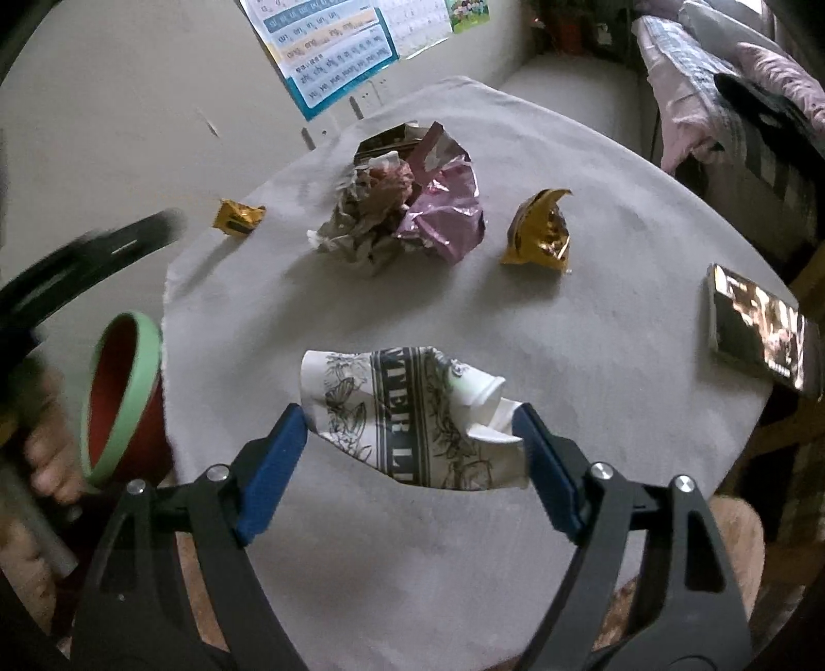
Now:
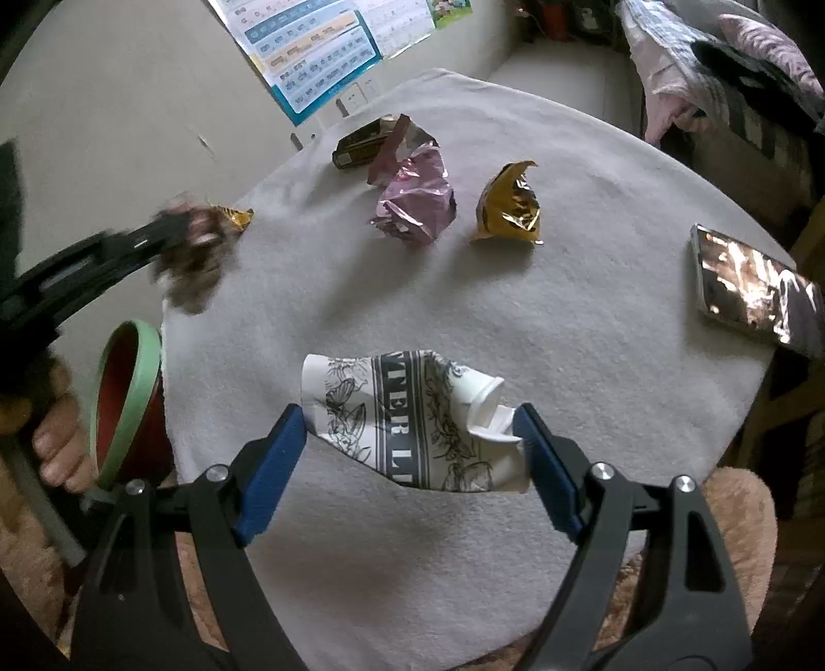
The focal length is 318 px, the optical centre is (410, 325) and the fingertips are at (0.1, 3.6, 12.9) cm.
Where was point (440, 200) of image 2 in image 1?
[470, 220]
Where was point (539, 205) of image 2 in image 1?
[569, 233]
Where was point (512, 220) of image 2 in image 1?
[545, 247]
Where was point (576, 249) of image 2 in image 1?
[601, 281]
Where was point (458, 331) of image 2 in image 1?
[488, 356]
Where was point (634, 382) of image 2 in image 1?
[648, 413]
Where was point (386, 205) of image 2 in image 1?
[415, 220]
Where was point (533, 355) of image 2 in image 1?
[560, 384]
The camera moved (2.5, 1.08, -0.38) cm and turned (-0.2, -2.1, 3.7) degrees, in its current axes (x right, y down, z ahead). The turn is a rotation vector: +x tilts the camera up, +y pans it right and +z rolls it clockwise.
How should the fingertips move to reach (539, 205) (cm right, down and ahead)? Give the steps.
Same point in image 1: (569, 233)
Lens distortion: too large to triangulate
Depth ≈ 20.7 cm
Right of the camera ≈ 9.5 cm
Down from the camera ≈ -8.8 cm
Offset = (right, down, depth) - fingertips = (9.5, -8.8, 20.7) - (0.1, 3.6, 12.9) = (9.4, -12.4, 7.8) cm
Would closing now pinch that exact spot? no
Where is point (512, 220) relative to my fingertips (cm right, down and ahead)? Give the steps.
Same point in image 1: (545, 247)
Lens distortion: too large to triangulate
Depth ≈ 18.5 cm
Right of the camera ≈ 6.5 cm
Down from the camera ≈ -6.6 cm
Offset = (right, down, depth) - fingertips = (6.5, -6.6, 18.5) - (0.1, 3.6, 12.9) = (6.4, -10.2, 5.6) cm
Would closing now pinch that exact spot? no
